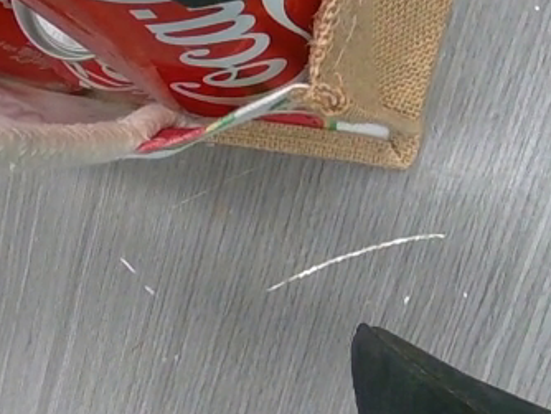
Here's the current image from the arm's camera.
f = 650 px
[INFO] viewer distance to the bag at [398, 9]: 0.257 m
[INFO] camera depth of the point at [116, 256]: 0.322 m
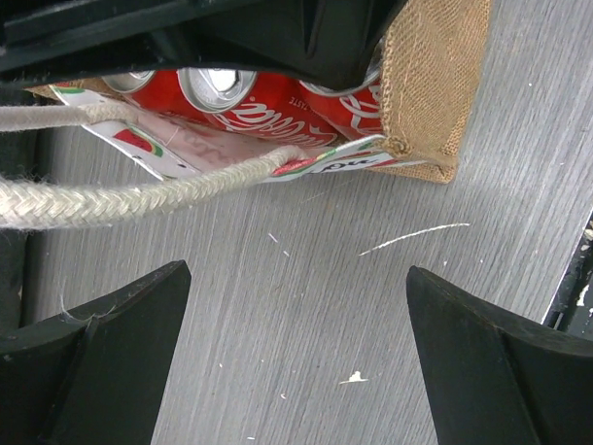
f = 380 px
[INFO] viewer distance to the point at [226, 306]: 0.340 m
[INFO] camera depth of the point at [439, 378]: 0.113 m
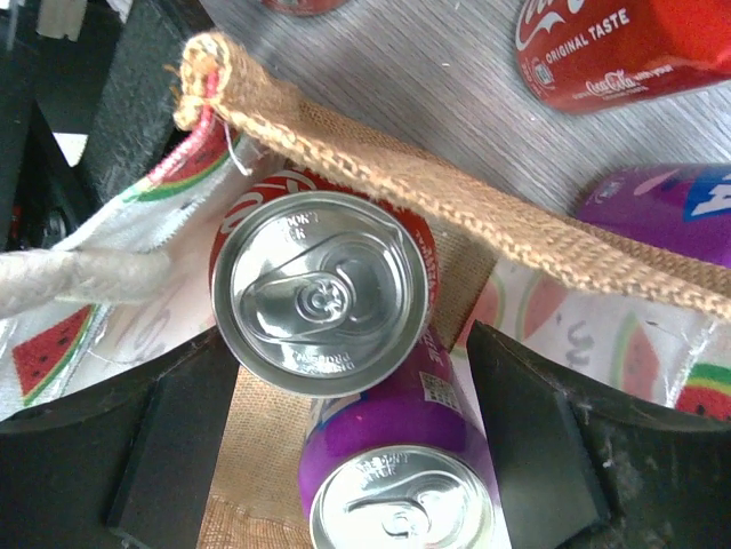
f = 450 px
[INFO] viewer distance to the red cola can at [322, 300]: 0.112 m
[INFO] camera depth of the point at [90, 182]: 0.107 m
